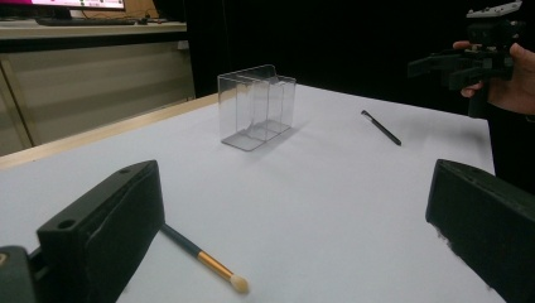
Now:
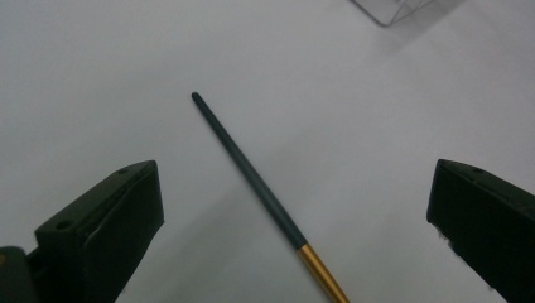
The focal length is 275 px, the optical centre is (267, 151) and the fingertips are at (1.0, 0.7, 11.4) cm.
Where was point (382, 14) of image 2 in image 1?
[247, 146]
